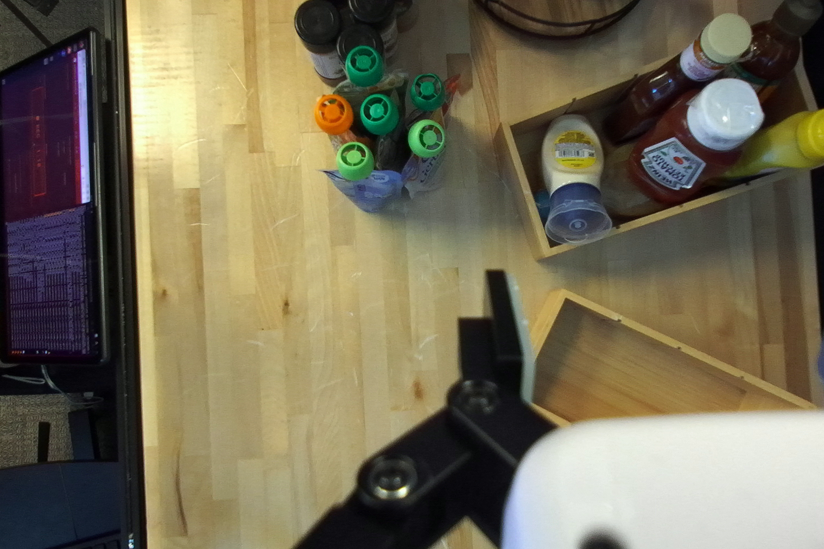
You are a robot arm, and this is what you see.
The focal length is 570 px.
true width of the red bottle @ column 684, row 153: 3 inches.
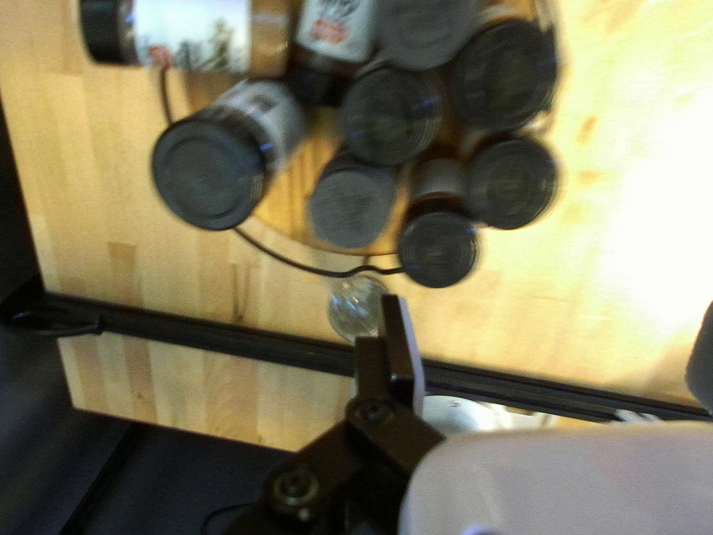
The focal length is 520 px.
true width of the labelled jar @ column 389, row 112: 2 inches.
